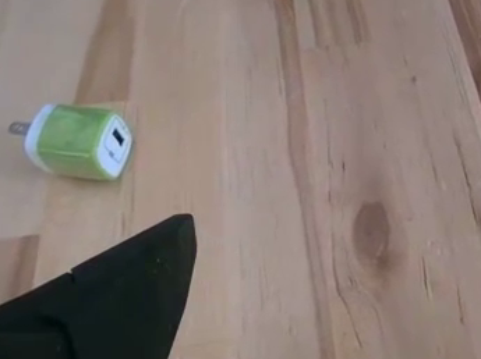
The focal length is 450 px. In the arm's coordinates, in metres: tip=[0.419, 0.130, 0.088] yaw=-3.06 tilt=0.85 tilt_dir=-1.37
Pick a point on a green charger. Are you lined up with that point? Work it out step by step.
Green charger: at (80, 139)
Spot straight below the gripper: (363, 297)
Error right in the image ≈ -0.121 m
Error up in the image ≈ 0.064 m
Image right, in the arm's axes = (cos(yaw), sin(yaw)) = (cos(-3.06), sin(-3.06)) = (-0.997, -0.082)
Image up, in the arm's axes = (-sin(yaw), cos(yaw)) = (0.082, -0.997)
Move = error right × image right + error up × image up = -0.121 × (-0.997, -0.082) + 0.064 × (0.082, -0.997) = (0.126, -0.054) m
Target = tip + move = (0.419, 0.130) + (0.126, -0.054) = (0.545, 0.076) m
Length of the move = √(0.126² + (-0.054)²) = 0.137 m
Lined up (within 0.02 m)? 0.137 ≥ 0.02, so no
